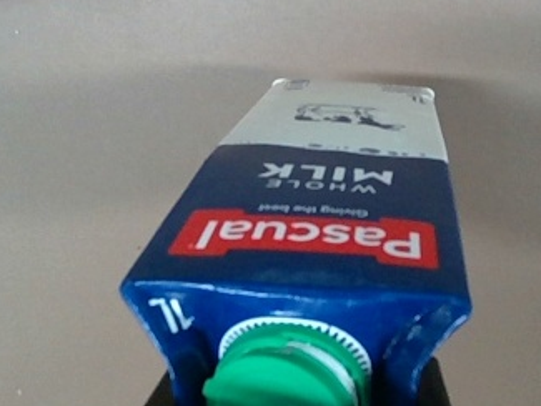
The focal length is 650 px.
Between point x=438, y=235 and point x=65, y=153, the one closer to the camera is point x=438, y=235.
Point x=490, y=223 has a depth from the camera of 17 inches.
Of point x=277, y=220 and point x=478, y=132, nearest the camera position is point x=277, y=220.
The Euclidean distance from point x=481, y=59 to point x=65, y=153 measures 11 inches.
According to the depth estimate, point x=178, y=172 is 17 inches from the camera.
